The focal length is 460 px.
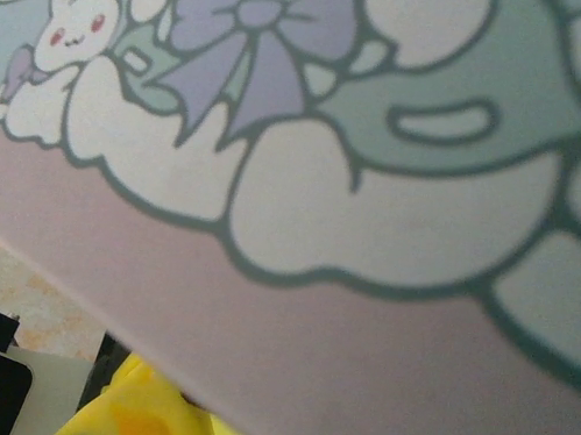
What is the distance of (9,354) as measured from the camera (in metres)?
0.158

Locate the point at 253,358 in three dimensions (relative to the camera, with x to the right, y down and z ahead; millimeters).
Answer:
(-5, 17, 55)

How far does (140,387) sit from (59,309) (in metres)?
0.608

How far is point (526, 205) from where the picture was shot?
49 millimetres

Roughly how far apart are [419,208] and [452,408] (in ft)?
0.071

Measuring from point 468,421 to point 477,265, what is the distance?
1.6 centimetres

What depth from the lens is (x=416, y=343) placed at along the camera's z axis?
5.0cm

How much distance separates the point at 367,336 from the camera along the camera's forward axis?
0.052 metres

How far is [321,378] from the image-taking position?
5.2 cm

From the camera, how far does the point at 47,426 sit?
0.158m

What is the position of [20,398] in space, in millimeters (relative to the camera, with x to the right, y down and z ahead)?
(-94, 63, 152)

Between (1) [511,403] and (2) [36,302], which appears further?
(2) [36,302]

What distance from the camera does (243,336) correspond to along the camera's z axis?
56 millimetres

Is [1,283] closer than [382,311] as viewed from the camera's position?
No

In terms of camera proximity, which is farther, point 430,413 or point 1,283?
point 1,283

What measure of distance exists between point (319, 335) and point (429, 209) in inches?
0.75

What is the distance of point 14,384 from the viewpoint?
0.151 metres

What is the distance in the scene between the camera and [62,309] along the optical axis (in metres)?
0.601

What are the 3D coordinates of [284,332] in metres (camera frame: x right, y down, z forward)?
(-0.001, 0.014, 0.054)
